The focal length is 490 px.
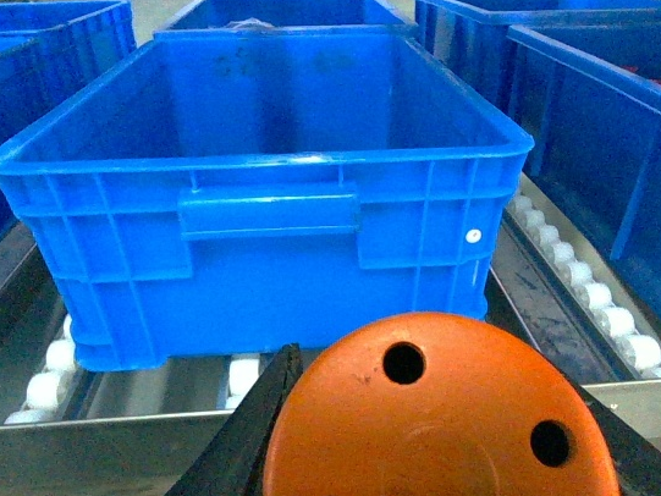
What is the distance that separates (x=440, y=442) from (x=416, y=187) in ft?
0.78

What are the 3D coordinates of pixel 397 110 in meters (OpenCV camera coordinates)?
(0.086, -0.177, 0.633)

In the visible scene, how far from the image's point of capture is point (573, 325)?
0.37m

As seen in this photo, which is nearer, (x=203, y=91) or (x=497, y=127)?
(x=497, y=127)

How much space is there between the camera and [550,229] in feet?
1.78

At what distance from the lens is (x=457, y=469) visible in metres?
0.06

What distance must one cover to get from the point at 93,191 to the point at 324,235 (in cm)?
13.5

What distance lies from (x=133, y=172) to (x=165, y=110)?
0.38m

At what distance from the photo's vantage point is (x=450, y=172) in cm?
28.6

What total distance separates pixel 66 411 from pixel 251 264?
0.18 m

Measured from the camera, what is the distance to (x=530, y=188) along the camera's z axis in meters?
0.67

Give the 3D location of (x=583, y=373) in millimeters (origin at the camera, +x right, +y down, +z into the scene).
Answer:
(175, 87, 330)

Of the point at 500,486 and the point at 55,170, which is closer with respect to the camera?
the point at 500,486

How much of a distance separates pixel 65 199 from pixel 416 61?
400mm

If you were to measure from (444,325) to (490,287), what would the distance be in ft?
1.24

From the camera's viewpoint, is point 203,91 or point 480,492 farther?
point 203,91

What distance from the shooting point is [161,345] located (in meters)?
0.35

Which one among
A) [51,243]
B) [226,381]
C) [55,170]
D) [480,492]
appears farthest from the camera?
[226,381]

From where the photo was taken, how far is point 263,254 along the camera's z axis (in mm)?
308

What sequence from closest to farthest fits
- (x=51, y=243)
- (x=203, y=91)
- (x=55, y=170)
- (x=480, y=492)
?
1. (x=480, y=492)
2. (x=55, y=170)
3. (x=51, y=243)
4. (x=203, y=91)

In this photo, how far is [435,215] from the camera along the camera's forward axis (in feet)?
0.99

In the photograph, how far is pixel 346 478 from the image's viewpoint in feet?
0.20

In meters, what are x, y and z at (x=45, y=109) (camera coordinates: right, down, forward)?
(-0.379, -0.185, 0.655)
